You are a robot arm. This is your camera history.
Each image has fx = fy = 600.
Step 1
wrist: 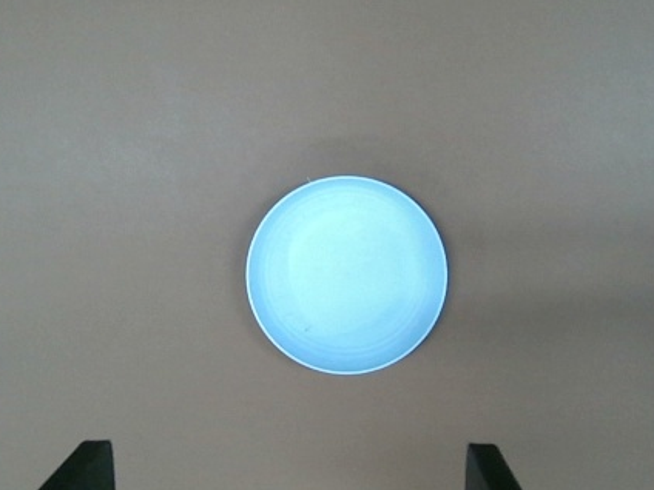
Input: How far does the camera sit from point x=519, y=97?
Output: Roughly 59.7 centimeters from the viewpoint.
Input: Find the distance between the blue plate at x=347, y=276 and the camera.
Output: Maybe 60.8 centimeters.
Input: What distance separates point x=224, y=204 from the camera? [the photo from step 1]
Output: Somewhere near 61.3 centimeters.
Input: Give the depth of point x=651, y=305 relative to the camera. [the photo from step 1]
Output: Roughly 61.1 centimeters from the viewpoint.
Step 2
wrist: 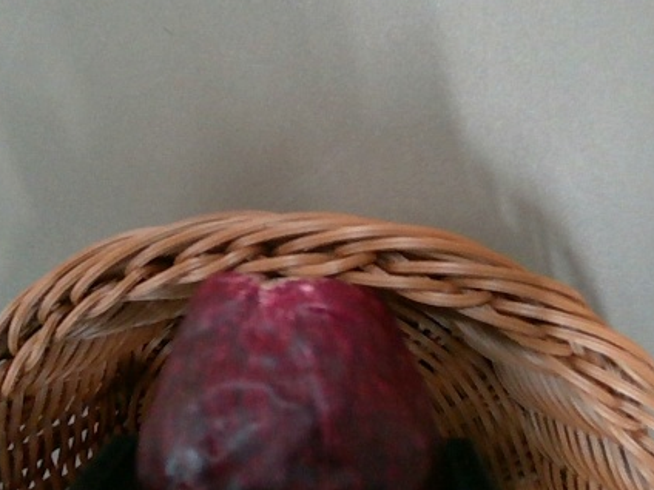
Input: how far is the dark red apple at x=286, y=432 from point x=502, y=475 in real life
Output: Around 12.8 centimeters, point to point.
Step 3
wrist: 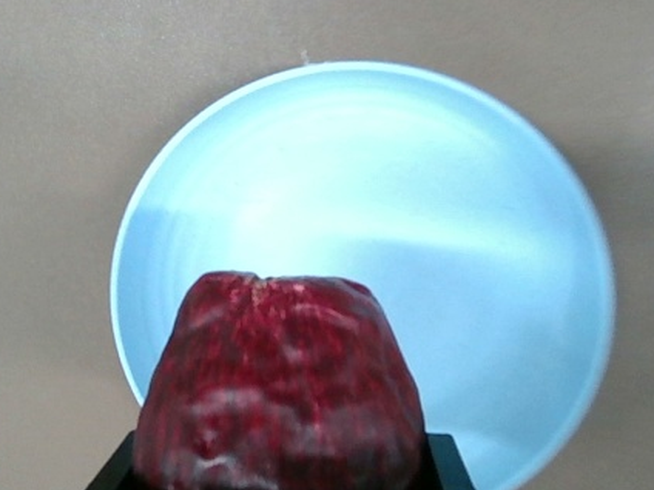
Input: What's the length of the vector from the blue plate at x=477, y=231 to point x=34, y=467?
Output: I get 24.2 centimeters.
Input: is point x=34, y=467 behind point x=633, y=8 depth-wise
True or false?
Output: True
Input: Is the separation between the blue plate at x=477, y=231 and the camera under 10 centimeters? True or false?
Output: False
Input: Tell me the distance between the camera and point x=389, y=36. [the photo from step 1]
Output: I'd estimate 59.5 centimeters.
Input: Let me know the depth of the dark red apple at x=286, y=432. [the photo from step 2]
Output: Depth: 12.1 centimeters.
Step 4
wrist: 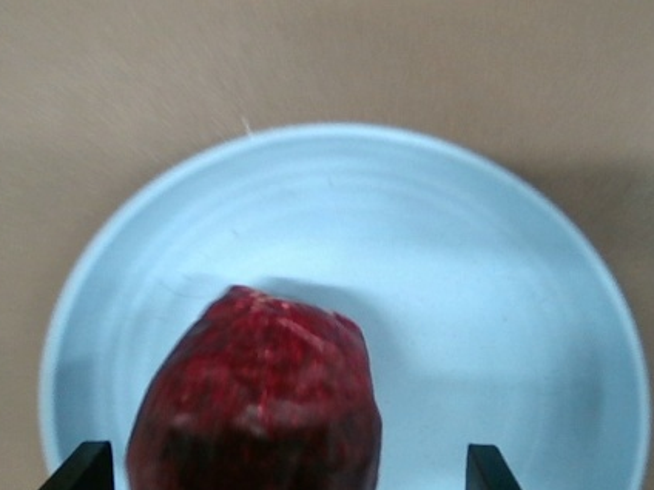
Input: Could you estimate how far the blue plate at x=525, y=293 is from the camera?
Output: 20.0 centimeters, roughly.
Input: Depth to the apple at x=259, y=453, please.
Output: Looks like 13.4 centimeters.
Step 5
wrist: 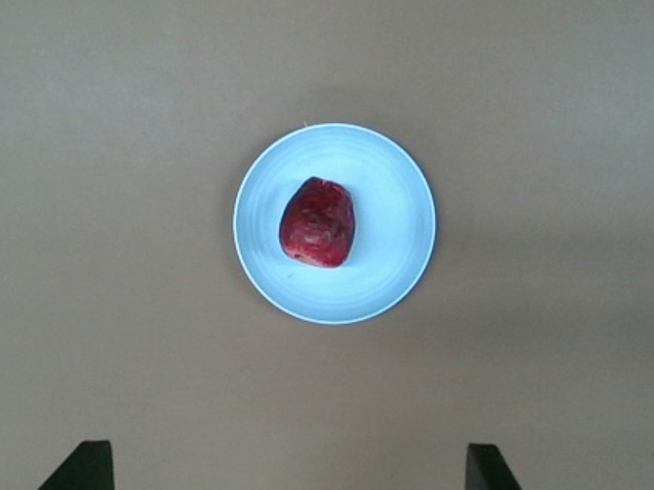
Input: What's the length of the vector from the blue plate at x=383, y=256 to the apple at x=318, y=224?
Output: That's roughly 10.9 centimeters.
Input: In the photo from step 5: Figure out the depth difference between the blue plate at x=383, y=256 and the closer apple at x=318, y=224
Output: by 8.2 centimeters
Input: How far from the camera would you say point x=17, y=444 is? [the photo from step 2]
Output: About 16.8 centimeters from the camera.
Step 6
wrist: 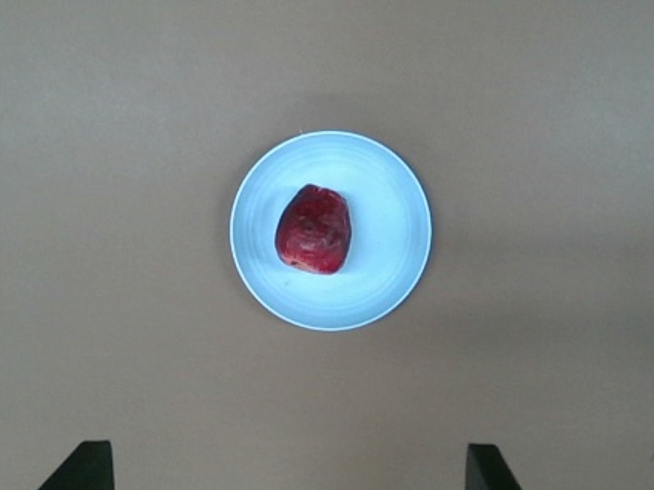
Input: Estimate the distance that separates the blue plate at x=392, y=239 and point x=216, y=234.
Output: That's roughly 18.0 centimeters.
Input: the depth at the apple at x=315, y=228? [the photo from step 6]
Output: 52.3 centimeters or so.
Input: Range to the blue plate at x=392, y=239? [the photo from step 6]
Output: I'd estimate 60.6 centimeters.
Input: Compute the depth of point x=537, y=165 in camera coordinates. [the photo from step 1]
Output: Approximately 60.2 centimeters.
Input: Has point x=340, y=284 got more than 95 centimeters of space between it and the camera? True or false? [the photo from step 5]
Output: False
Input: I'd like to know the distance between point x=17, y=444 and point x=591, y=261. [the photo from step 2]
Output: It comes to 18.7 centimeters.
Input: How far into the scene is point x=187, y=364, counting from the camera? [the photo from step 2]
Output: Roughly 13.2 centimeters from the viewpoint.
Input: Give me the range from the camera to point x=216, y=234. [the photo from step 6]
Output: Somewhere near 61.4 centimeters.
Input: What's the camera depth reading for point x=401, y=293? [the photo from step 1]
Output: Approximately 60.5 centimeters.
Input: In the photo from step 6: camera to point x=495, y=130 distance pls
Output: Estimated at 60.4 centimeters.
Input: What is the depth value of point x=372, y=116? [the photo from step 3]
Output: The depth is 23.5 centimeters.
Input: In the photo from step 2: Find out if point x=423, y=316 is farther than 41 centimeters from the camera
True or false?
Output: False
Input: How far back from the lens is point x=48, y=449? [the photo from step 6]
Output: It's about 64.0 centimeters away.
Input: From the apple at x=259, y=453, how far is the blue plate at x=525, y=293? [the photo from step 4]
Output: About 10.9 centimeters apart.
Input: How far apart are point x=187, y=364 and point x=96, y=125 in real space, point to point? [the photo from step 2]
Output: About 10.4 centimeters apart.
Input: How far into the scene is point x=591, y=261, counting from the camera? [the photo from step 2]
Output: Estimated at 20.0 centimeters.
